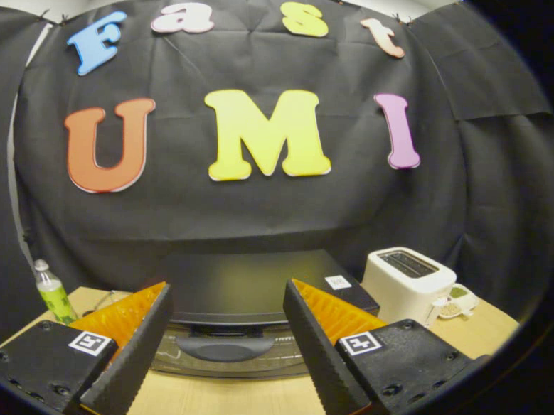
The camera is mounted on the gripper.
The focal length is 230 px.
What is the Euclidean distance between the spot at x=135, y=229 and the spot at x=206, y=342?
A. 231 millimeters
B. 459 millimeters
B
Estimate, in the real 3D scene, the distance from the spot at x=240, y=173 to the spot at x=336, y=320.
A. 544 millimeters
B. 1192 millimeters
A
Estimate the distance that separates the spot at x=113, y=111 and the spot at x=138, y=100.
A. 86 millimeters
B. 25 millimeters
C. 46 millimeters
A
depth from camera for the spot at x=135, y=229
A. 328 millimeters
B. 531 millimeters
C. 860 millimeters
B
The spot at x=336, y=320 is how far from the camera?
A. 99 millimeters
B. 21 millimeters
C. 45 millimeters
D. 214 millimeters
A
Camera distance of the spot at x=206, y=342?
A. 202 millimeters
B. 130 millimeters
A
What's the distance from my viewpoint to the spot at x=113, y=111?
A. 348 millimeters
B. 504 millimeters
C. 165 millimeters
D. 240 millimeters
B
